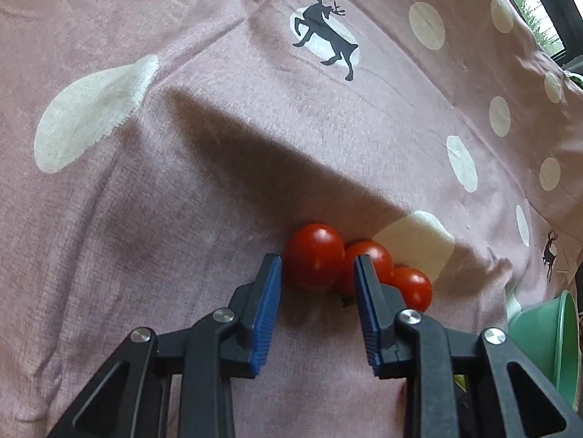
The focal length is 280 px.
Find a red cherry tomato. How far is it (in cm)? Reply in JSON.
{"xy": [315, 249], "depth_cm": 11.3}
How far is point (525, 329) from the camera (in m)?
0.189
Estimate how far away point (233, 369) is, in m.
0.062
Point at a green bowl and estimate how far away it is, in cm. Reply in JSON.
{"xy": [545, 330], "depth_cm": 16.4}
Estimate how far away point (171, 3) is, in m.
0.134
